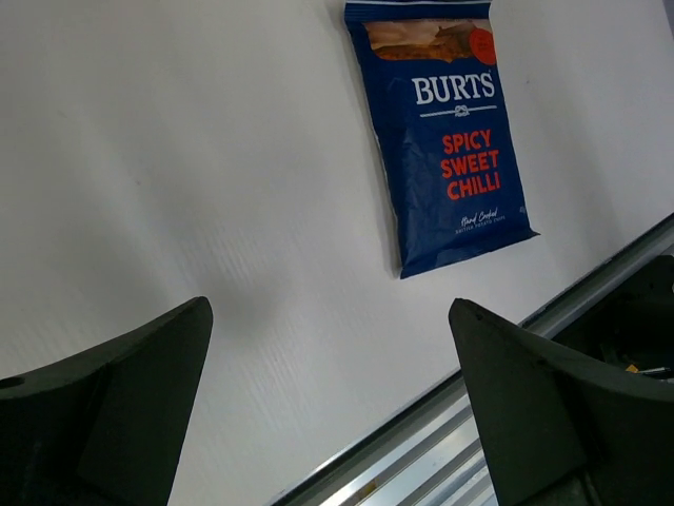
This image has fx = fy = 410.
Compute the depth of point <244, 103> in camera coordinates. Answer in mm. Answer in JSON. -> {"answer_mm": 260}
Taking depth into account, what's the distance between point <603, 163> and point <141, 436>, in mm? Answer in JSON. -> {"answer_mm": 452}
How far into the scene is point <453, 466>, counting from the camera, in mm? Answer in JSON. -> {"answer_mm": 319}
